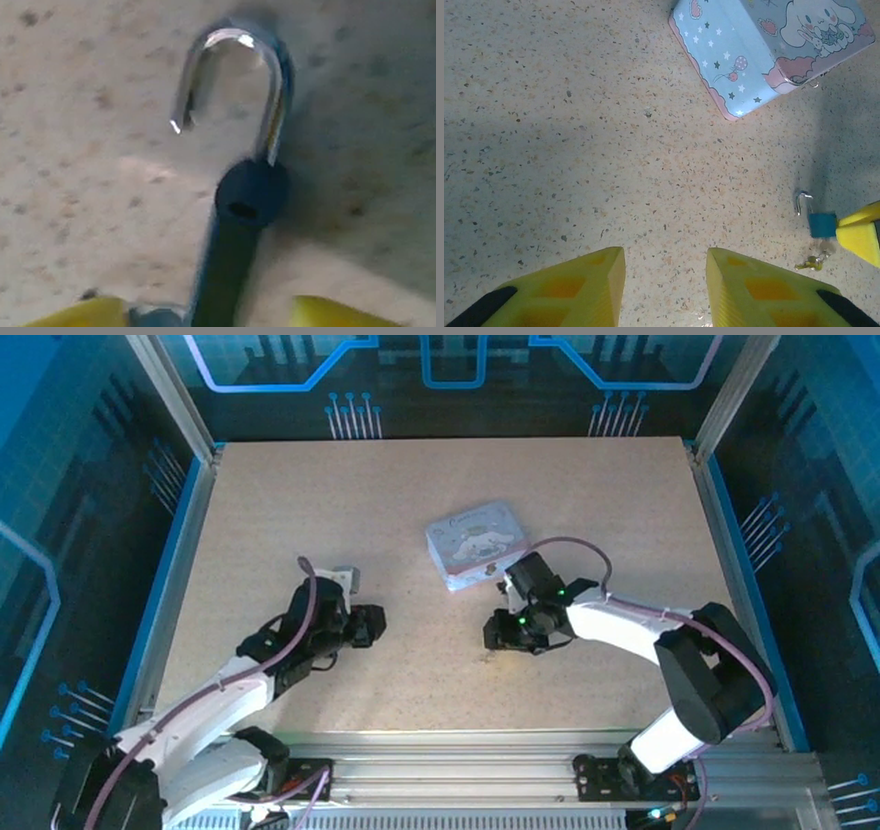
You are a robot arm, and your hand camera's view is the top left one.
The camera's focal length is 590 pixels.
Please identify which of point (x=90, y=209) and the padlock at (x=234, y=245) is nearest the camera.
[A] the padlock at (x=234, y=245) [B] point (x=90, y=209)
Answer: A
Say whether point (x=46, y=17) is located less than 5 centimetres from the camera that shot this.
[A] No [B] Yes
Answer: A
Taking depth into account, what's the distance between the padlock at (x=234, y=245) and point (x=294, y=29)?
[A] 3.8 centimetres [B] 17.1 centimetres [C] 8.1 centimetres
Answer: A
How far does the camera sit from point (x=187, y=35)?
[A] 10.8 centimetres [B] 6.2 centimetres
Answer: A
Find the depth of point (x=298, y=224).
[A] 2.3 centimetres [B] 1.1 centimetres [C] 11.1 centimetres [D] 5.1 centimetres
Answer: C
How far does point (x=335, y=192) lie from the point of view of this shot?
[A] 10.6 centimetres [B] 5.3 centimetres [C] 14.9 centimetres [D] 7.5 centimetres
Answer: A
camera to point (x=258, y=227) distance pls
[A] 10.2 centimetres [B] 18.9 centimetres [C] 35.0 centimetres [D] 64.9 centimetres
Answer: A
